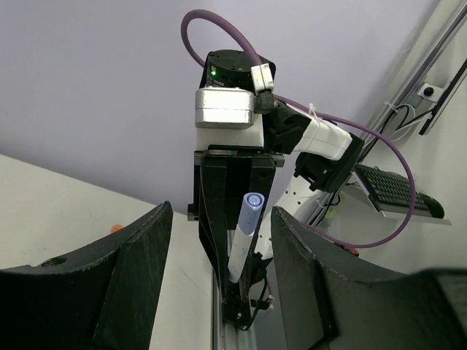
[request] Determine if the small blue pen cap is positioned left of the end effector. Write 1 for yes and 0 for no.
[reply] 0
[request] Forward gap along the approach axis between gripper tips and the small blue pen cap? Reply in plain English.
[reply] 15 millimeters more.
